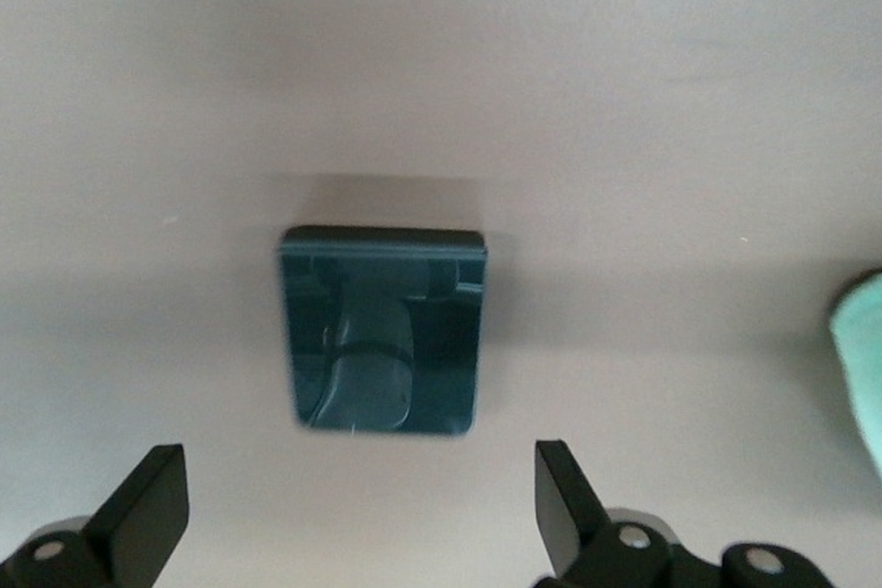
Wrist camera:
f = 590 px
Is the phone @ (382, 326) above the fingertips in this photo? Yes.
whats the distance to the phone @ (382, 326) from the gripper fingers About 0.062 meters from the phone @ (382, 326).
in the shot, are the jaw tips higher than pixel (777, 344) No.
